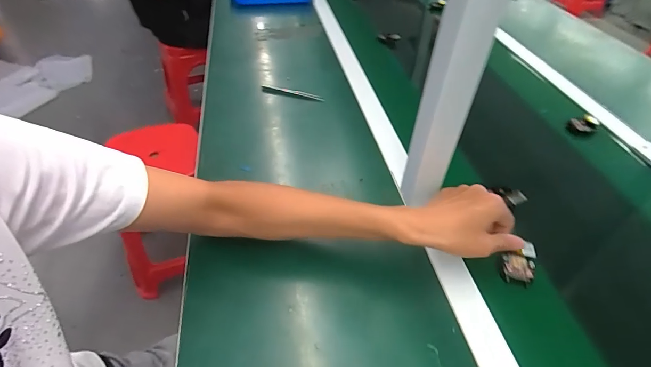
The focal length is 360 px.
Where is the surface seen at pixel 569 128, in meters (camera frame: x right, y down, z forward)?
(0.446, -0.100, 0.661)

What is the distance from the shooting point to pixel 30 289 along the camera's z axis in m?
0.26

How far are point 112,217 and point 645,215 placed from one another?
77.5 cm

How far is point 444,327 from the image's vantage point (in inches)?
15.28

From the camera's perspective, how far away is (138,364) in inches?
21.70

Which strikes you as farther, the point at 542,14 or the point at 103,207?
the point at 542,14

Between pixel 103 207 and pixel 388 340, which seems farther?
pixel 388 340

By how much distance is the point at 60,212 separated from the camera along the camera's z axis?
273 millimetres

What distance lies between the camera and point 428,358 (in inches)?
14.55

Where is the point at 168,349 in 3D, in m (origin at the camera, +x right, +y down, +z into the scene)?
(-0.254, 0.268, 0.583)

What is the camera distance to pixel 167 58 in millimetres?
1552

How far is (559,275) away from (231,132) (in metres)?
0.69

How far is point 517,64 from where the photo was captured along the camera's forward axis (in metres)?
0.77

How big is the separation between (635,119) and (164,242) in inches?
52.31

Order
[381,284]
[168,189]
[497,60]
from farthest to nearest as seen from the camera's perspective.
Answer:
1. [497,60]
2. [381,284]
3. [168,189]

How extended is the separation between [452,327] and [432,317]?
2.3 centimetres

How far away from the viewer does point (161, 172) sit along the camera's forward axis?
14.60 inches

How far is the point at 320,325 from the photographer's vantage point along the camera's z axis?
395 mm

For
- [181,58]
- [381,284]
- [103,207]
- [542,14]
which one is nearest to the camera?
[103,207]

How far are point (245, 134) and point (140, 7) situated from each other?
3.459 ft

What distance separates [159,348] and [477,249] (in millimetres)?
515

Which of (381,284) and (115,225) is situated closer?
(115,225)

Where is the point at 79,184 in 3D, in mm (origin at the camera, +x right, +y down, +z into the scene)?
(-189, 1, 277)
